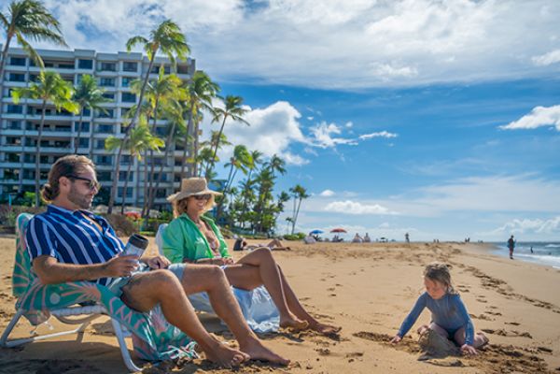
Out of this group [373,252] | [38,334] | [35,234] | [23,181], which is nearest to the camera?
[35,234]

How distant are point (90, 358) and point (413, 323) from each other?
7.94 ft

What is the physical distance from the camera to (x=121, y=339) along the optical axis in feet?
8.32

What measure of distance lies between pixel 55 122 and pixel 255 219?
88.1 feet

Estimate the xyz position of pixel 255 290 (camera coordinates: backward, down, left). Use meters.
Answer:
(-4.07, 0.92, 0.22)

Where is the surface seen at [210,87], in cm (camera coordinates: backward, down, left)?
(-3628, -791, 553)

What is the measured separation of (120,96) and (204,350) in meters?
56.0

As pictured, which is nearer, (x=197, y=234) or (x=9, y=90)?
(x=197, y=234)

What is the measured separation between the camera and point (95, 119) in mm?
53562

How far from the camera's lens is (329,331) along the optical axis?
3656 mm

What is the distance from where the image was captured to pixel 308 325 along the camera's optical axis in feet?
12.2

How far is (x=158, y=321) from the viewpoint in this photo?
2756mm

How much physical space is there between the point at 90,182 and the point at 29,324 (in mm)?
1772

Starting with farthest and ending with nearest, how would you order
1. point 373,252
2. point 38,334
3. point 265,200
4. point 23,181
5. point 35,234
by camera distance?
point 265,200 → point 23,181 → point 373,252 → point 38,334 → point 35,234

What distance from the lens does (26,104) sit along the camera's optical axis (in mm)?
52531

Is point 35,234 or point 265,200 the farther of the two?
point 265,200

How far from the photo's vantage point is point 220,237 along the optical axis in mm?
4543

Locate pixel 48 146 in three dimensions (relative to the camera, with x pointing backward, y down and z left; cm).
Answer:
(-5350, -476, 2721)

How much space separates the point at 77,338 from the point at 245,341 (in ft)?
4.82

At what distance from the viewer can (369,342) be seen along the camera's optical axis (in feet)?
11.9

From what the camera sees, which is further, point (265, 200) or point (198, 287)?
point (265, 200)

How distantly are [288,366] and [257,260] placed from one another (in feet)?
3.64

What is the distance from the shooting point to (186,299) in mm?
2564
